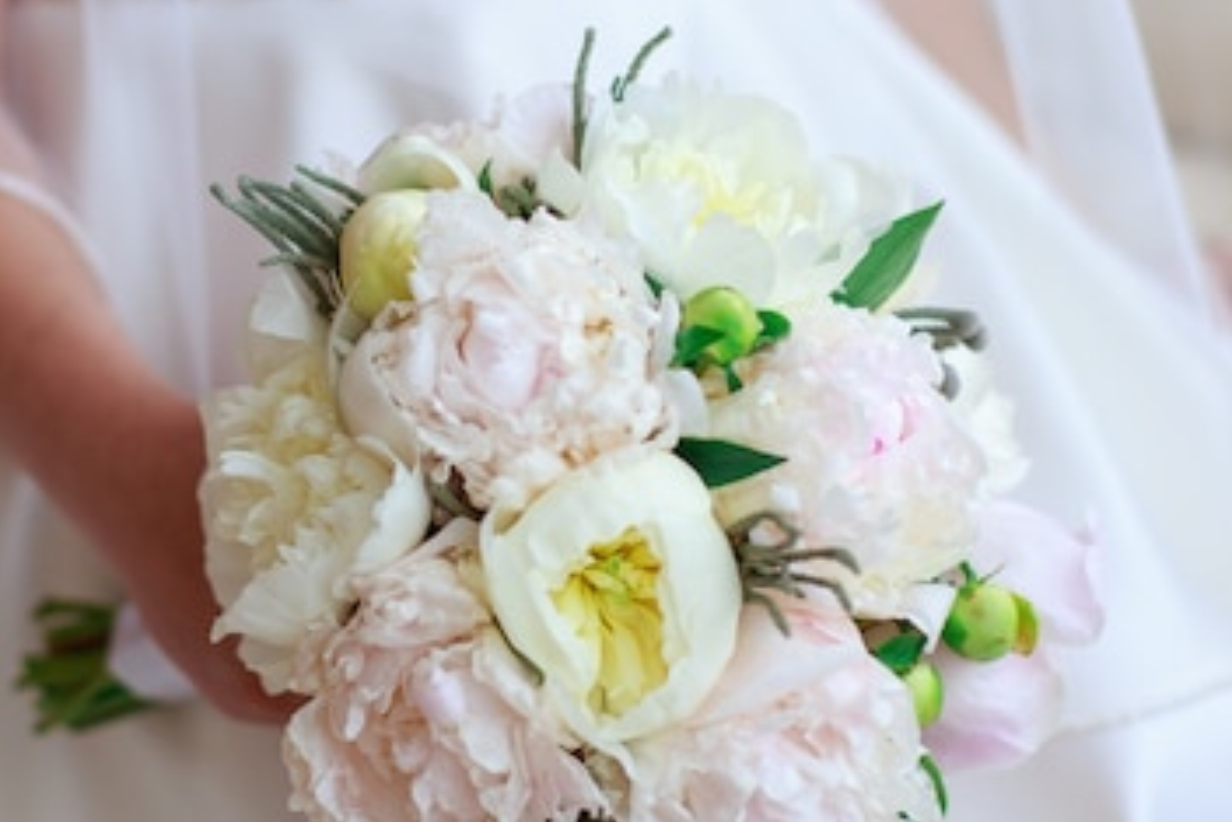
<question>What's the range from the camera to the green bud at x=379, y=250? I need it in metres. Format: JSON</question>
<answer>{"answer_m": 0.902}</answer>
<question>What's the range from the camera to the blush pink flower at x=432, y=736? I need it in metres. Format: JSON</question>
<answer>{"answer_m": 0.863}</answer>
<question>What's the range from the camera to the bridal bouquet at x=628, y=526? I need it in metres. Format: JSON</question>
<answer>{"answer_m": 0.852}</answer>
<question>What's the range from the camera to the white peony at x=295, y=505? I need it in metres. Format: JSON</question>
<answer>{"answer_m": 0.901}</answer>
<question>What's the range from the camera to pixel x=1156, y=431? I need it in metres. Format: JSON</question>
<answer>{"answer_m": 1.241}</answer>
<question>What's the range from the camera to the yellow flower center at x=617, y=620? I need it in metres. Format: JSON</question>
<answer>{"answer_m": 0.865}</answer>
